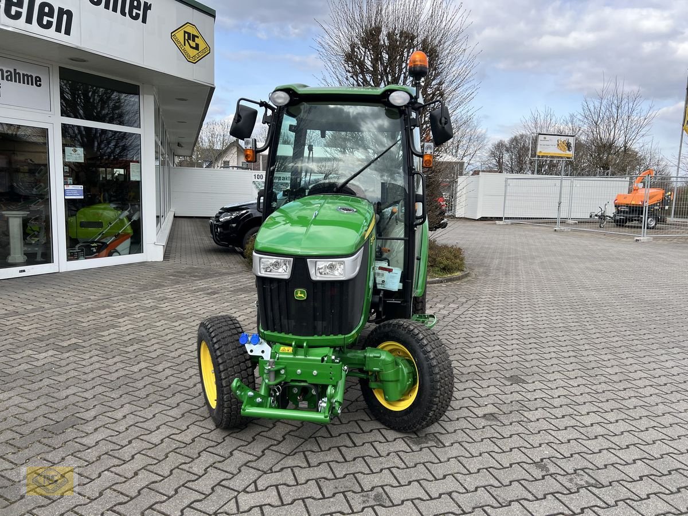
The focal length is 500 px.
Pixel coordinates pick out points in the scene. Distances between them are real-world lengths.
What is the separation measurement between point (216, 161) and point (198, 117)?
35.5 meters

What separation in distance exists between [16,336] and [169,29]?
6.01m

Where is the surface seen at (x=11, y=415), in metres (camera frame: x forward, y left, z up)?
(3.51, 2.32, -1.10)

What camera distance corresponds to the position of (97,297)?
6898 millimetres

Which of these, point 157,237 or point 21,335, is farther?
point 157,237

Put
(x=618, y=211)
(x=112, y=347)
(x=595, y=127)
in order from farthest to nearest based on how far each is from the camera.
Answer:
(x=595, y=127)
(x=618, y=211)
(x=112, y=347)

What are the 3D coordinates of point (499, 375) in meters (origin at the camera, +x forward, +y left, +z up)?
(4.58, -1.42, -1.07)

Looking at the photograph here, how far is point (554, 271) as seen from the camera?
34.7 feet

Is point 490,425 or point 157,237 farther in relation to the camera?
point 157,237

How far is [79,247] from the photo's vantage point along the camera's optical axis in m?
8.76

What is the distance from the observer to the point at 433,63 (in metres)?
10.3

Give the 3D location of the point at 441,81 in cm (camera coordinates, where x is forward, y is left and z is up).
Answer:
(1042, -202, 365)

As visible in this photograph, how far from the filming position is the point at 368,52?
10.1 m

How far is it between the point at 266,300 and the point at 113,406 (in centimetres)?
155

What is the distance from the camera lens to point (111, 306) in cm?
647

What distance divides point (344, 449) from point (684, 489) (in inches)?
77.5

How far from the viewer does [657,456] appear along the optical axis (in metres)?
3.24

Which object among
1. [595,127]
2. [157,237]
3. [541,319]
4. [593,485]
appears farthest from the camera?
[595,127]

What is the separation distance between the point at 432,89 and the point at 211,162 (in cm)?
4292

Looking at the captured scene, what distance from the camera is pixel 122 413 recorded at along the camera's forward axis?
3617mm

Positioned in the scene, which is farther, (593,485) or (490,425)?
(490,425)

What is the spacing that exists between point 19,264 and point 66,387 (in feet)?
16.5

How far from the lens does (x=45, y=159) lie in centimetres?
821
